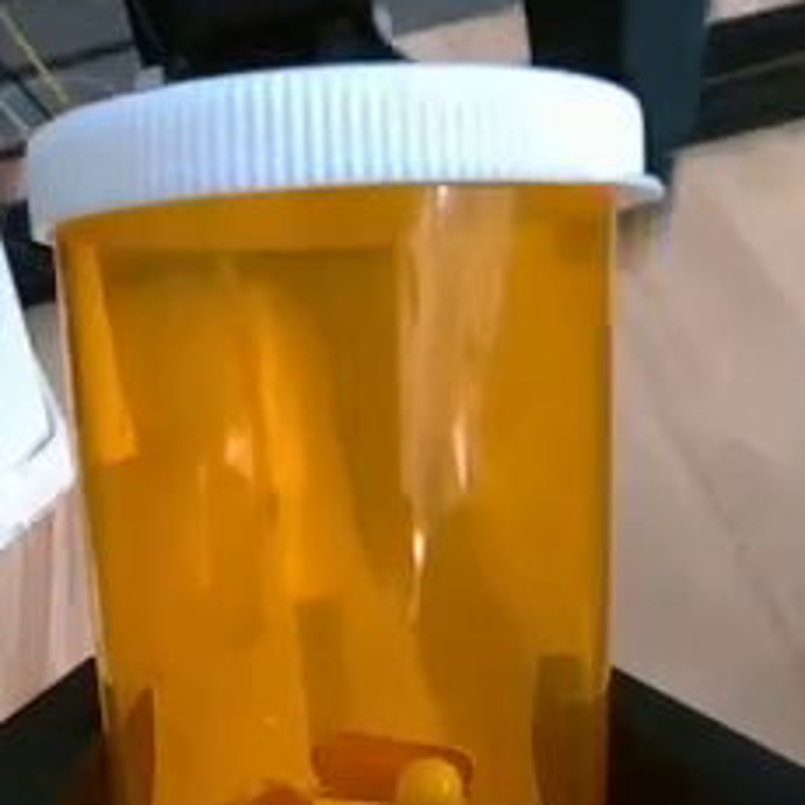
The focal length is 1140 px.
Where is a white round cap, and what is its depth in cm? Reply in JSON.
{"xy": [320, 124], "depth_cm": 7.1}
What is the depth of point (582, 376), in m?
0.080
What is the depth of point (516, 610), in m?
0.079
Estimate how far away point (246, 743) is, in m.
0.080
